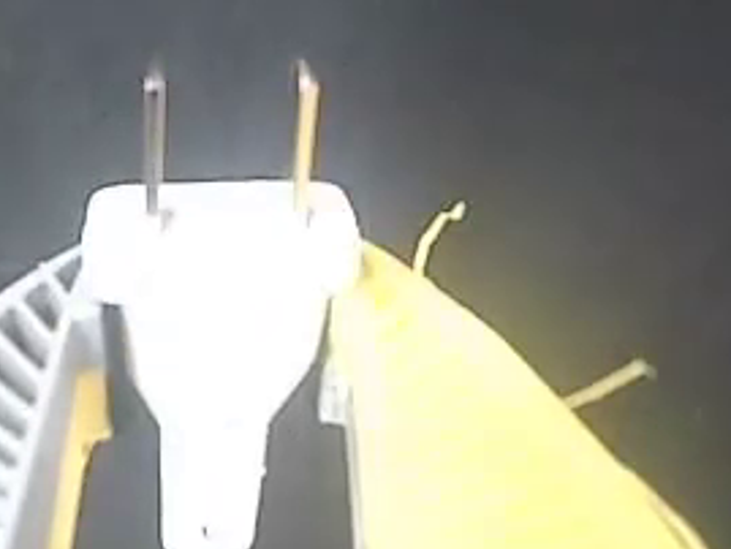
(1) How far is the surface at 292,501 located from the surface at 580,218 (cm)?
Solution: My estimate is 6.1 centimeters.
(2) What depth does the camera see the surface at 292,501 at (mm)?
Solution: It's 194 millimeters away.
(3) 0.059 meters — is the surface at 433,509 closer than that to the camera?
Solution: no
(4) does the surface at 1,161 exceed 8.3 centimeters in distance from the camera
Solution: yes
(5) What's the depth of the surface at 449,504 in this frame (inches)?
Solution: Looks like 3.8 inches.
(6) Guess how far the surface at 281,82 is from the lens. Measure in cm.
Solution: Its depth is about 17.3 centimeters.
